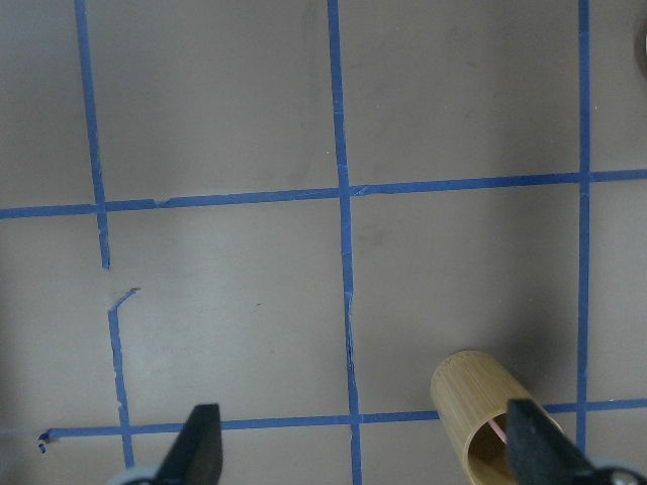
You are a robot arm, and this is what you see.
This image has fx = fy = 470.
Q: In the left-right direction, how far is the cylinder from the fingers, in mm?
A: Right by 116 mm.
Q: How much reach is still needed along the approach axis to get level with the cylinder, in mm?
A: 241 mm.
